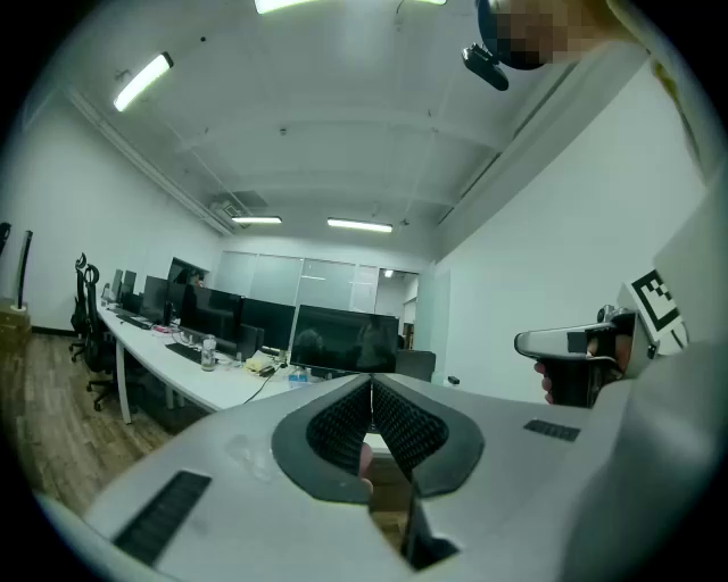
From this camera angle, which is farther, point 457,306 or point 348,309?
point 348,309

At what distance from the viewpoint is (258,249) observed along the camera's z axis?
11.713ft

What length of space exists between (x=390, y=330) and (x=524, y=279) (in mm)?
1396

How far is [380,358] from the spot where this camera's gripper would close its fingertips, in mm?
876

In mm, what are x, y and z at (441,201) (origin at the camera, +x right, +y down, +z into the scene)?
(1341, -1568, 2719)

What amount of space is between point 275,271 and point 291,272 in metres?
0.384

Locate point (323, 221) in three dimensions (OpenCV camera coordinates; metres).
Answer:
(-0.968, -1.560, 3.680)

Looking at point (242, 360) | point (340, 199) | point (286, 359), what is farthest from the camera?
point (340, 199)

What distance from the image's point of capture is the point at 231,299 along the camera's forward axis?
0.958 m

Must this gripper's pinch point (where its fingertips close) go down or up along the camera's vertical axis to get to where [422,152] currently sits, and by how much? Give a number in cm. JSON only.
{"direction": "up", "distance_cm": 198.6}

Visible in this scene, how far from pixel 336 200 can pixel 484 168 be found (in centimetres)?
275.8

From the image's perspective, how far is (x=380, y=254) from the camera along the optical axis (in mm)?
3599

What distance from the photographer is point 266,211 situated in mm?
3704

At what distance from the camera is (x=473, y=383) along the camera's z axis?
1.682m

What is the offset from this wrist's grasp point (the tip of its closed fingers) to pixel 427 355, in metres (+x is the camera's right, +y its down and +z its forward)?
(0.374, 0.360, 0.900)

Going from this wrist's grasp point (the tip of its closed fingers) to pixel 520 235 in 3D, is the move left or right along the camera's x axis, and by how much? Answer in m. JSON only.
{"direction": "right", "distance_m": 1.508}

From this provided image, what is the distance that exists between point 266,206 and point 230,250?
142.5 cm

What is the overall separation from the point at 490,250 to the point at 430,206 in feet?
6.130

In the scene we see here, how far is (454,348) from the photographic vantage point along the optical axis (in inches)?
87.13

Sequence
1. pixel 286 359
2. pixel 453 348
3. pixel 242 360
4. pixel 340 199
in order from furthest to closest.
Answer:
pixel 340 199 > pixel 453 348 > pixel 286 359 > pixel 242 360

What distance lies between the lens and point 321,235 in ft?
11.924

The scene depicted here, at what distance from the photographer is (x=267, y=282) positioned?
3.447 m

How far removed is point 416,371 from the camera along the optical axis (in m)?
0.989

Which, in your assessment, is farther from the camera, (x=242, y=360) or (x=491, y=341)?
(x=491, y=341)

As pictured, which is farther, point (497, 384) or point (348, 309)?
point (348, 309)

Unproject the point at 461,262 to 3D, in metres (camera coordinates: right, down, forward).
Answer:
(1.430, -0.419, 2.386)

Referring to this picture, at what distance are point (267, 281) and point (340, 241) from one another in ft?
5.970
